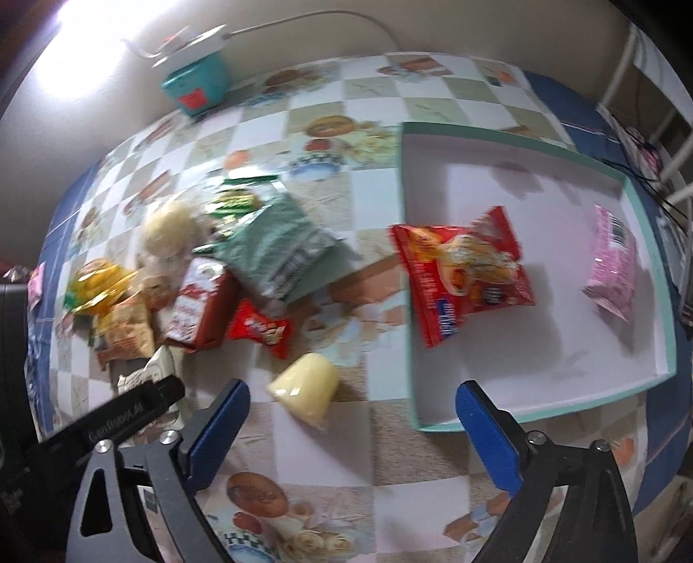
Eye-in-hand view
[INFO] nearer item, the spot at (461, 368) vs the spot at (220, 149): spot at (461, 368)
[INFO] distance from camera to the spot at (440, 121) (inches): 8.7
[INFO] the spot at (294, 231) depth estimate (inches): 6.6
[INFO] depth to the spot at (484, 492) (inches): 5.4
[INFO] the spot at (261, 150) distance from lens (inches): 9.2
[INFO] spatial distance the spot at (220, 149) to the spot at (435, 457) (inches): 14.4
